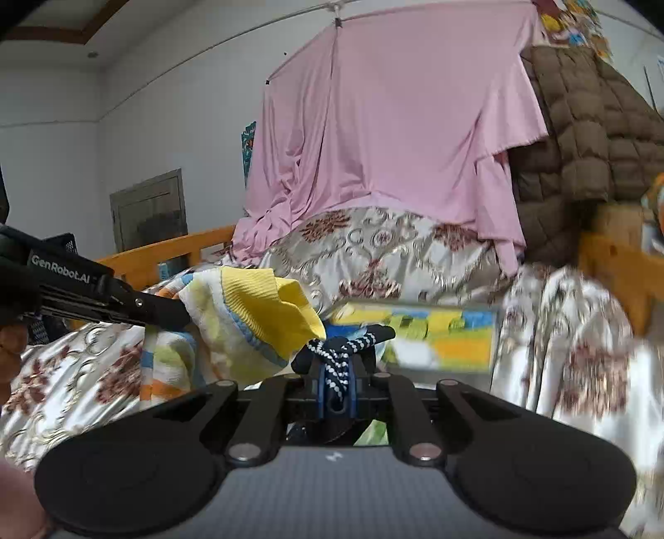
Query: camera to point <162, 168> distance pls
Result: The camera is 159.5 centimeters from point <162, 168>.
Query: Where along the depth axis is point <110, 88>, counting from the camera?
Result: The depth is 163.4 centimeters.
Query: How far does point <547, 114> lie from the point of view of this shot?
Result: I'd say 55.0 centimeters.
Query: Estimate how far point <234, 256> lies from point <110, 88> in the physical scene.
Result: Around 231.3 centimeters.
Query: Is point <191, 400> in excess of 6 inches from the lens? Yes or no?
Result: no
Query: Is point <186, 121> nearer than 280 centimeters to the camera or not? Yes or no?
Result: yes
